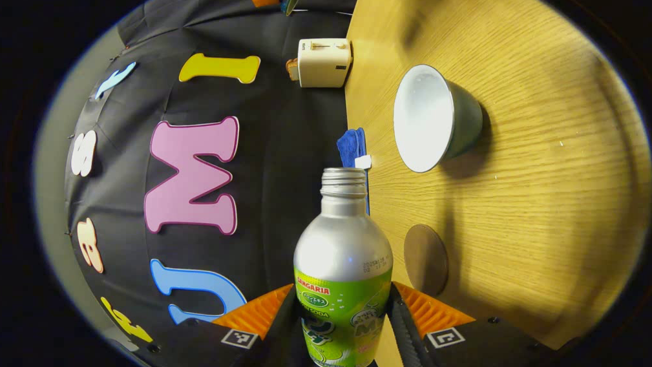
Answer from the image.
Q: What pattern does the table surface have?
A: The table surface has a wood grain pattern.
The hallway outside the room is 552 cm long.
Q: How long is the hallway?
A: The hallway is 552 cm long.
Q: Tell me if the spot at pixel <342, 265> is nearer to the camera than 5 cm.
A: no
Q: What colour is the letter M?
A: The letter M is pink.
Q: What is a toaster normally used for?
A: Toasting bread
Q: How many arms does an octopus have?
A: Eight
